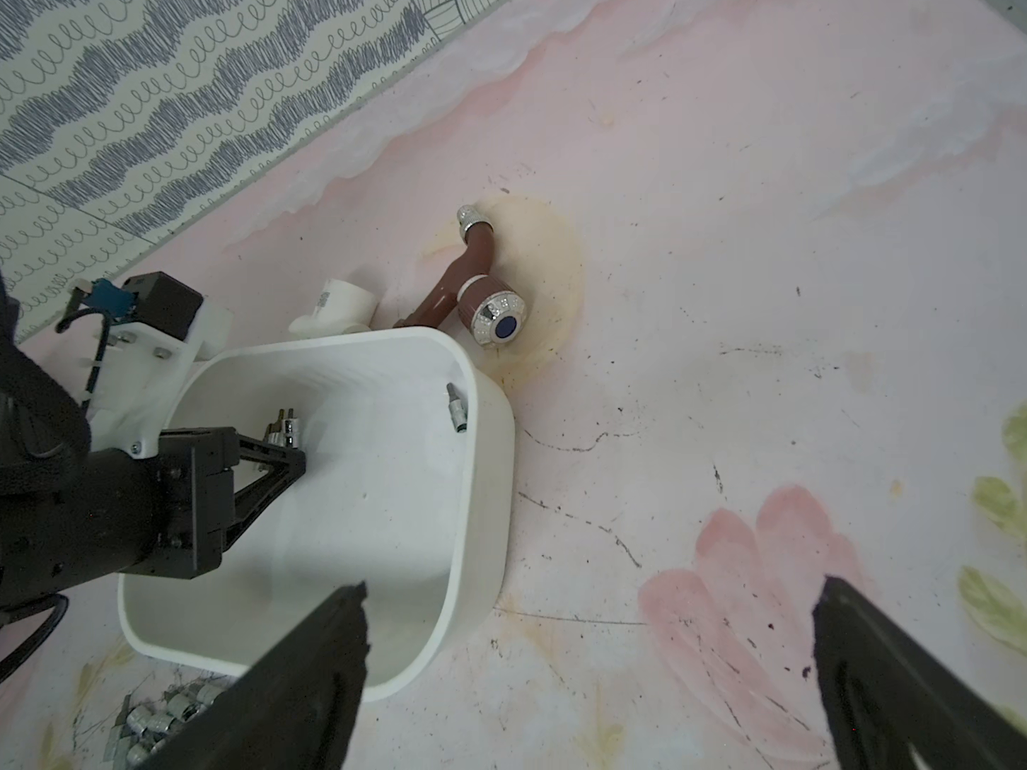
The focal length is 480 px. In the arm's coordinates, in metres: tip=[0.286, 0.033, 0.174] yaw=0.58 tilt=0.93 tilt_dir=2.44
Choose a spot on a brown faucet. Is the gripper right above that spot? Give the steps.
Brown faucet: at (477, 281)
Going straight down, the gripper lands at: (705, 581)
Offset right in the picture ≈ -0.121 m
Offset up in the picture ≈ 0.158 m
Picture right, in the arm's axes = (cos(yaw), sin(yaw)) = (cos(0.58), sin(0.58)) = (0.836, 0.548)
Picture up, in the arm's axes = (-sin(yaw), cos(yaw)) = (-0.548, 0.836)
Move = offset right · picture right + offset up · picture up = -0.121 · (0.836, 0.548) + 0.158 · (-0.548, 0.836) = (-0.188, 0.066) m
New position = tip + move = (0.286, 0.033) + (-0.188, 0.066) = (0.098, 0.099) m
Length of the move = √((-0.188)² + 0.066²) = 0.199 m
Lined up (within 0.02 m)? 0.199 ≥ 0.02, so no
